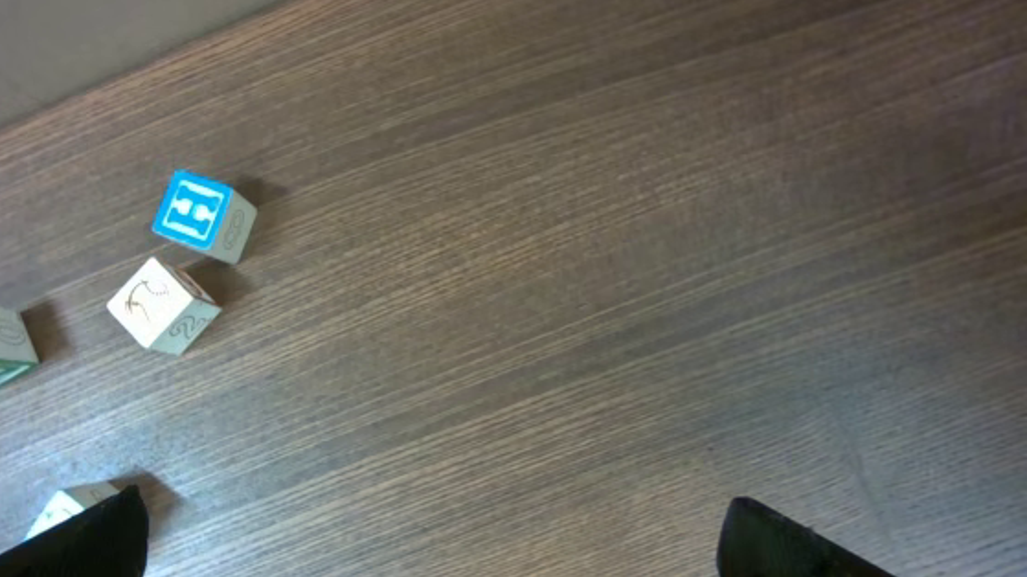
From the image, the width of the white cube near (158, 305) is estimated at 3.9 centimeters.
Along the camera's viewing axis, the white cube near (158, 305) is 26.0 centimeters out.
